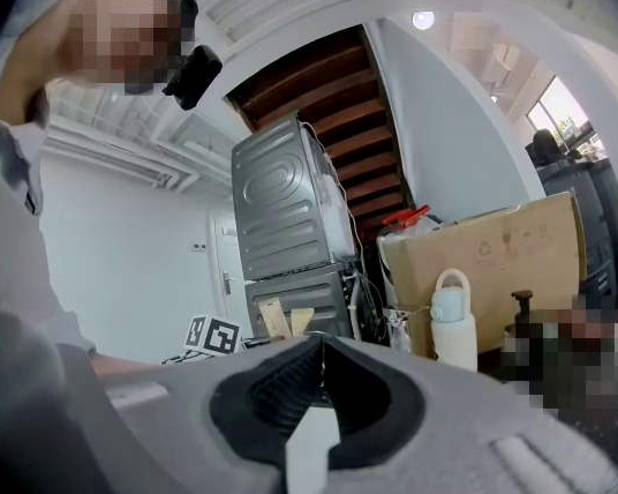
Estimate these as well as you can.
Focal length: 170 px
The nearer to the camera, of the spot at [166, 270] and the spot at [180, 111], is the spot at [180, 111].
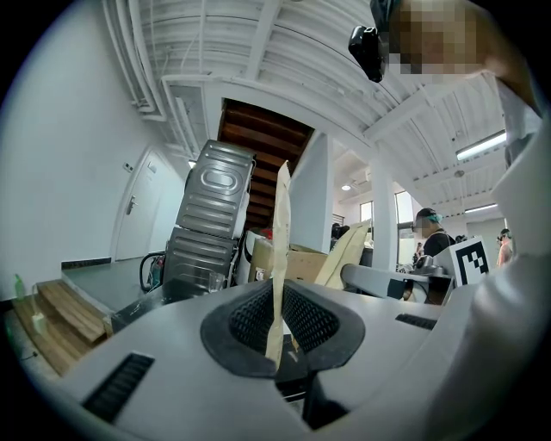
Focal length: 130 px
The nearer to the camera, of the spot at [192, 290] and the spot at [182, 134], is the spot at [192, 290].
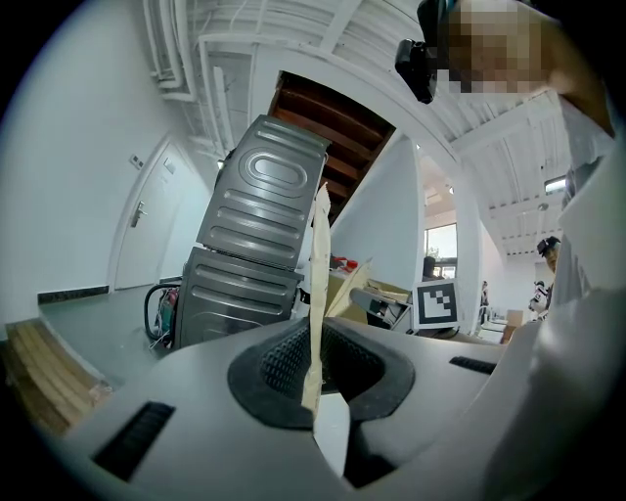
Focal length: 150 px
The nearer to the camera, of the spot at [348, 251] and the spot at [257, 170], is the spot at [257, 170].
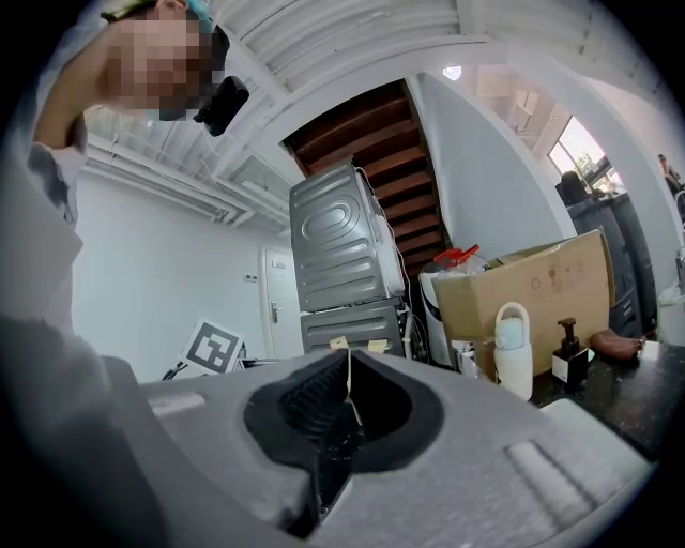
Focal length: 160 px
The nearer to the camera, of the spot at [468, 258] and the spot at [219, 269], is the spot at [468, 258].
